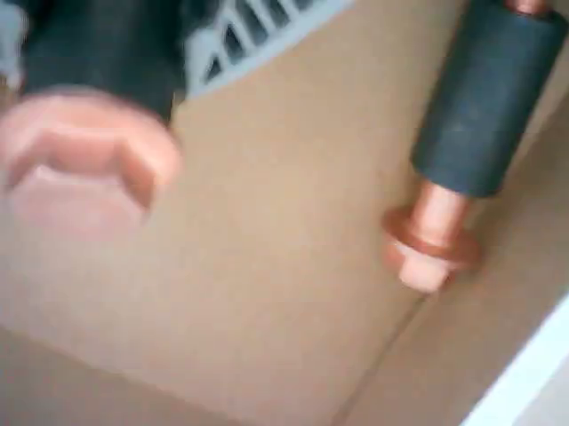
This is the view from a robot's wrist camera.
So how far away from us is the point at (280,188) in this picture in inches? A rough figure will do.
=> 6 in from the camera.
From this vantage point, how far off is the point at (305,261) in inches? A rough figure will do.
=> The point at (305,261) sits about 6 in away.
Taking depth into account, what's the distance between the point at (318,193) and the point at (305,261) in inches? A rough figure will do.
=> Somewhere around 1 in.
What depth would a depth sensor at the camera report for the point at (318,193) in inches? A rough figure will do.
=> About 6 in.
